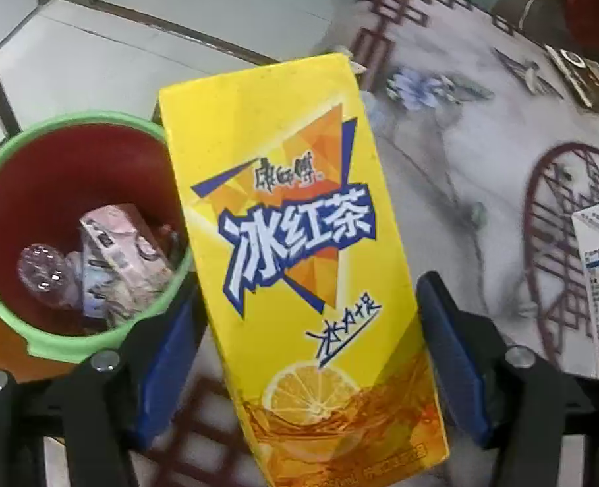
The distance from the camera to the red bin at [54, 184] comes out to 0.403 meters.
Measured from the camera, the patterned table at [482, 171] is 0.363 meters away.
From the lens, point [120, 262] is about 0.456 meters away.
